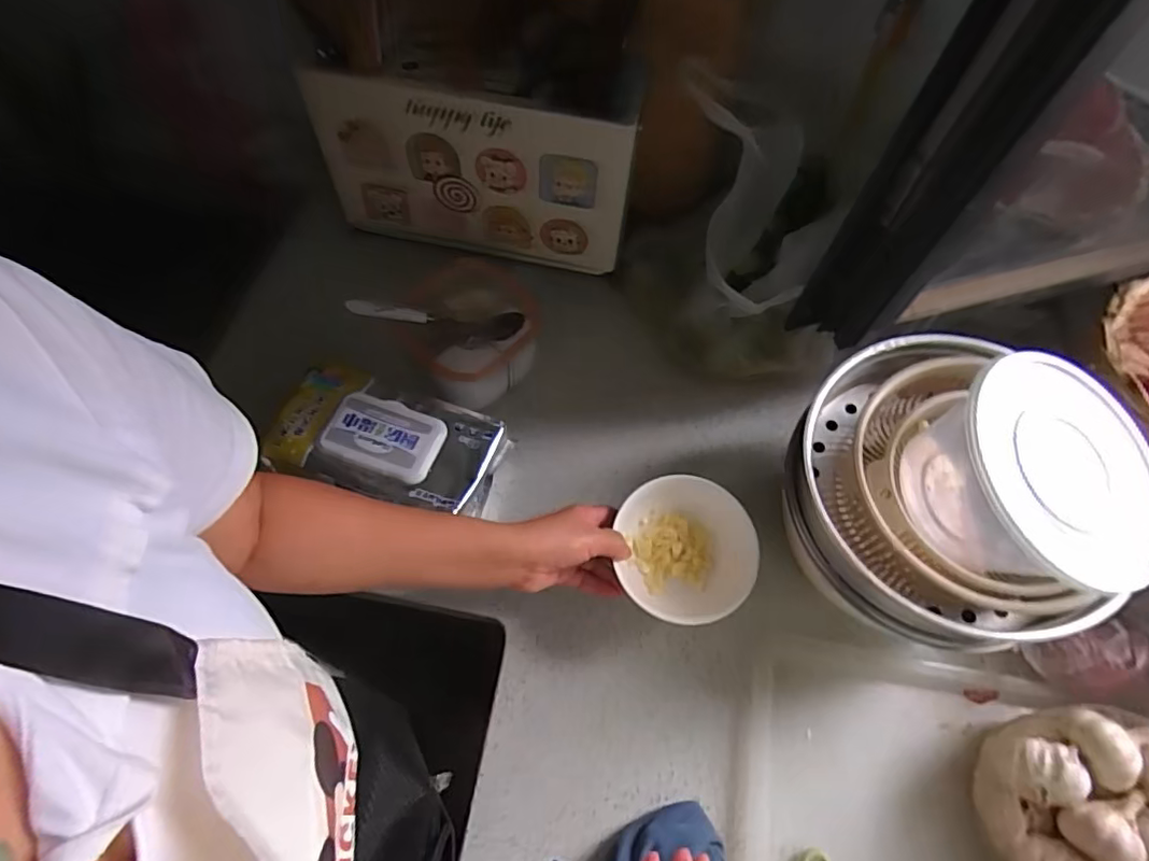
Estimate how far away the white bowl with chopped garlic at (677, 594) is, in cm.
54.0
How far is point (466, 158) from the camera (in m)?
0.665
